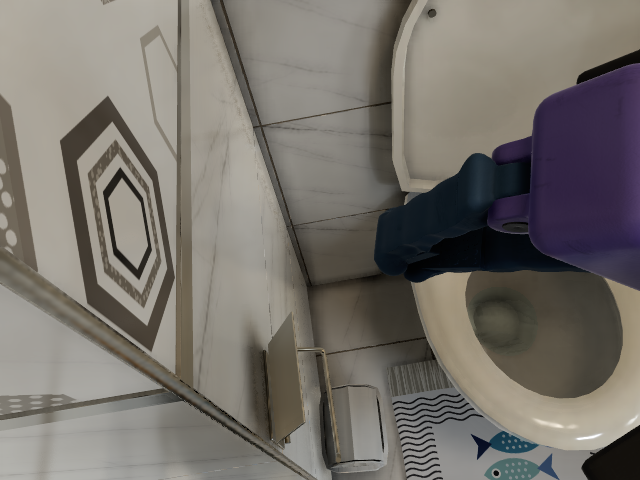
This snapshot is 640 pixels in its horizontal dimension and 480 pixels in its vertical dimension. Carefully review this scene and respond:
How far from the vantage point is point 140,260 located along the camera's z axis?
0.26 metres

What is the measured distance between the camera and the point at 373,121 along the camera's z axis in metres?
0.82

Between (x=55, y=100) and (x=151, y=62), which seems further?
(x=151, y=62)

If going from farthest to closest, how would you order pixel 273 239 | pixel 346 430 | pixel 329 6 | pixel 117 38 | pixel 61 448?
pixel 346 430
pixel 273 239
pixel 329 6
pixel 61 448
pixel 117 38

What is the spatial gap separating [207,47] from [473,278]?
680 mm

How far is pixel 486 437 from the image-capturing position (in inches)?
43.16

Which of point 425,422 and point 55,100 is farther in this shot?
point 425,422

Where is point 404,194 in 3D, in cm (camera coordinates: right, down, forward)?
(16.5, -8.9, 101.4)

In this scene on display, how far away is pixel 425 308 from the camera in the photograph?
81.9cm

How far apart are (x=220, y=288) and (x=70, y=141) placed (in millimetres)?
222

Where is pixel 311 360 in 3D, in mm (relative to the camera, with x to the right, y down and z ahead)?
(-18, 254, 1097)

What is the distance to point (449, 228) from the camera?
177mm

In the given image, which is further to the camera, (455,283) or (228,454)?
(455,283)

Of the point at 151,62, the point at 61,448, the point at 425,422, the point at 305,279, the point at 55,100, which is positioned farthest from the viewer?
the point at 305,279

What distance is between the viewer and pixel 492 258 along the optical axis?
222mm

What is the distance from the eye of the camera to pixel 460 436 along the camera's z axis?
110.3 centimetres

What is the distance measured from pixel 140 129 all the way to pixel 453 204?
19.4cm

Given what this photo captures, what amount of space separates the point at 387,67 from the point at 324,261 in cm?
56.8

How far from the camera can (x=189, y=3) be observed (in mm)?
487

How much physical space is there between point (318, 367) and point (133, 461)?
787 mm

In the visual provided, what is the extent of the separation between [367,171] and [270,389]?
0.50 metres

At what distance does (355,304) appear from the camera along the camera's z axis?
128.1 centimetres

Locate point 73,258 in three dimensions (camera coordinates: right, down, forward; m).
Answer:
(-0.092, 0.007, 0.195)
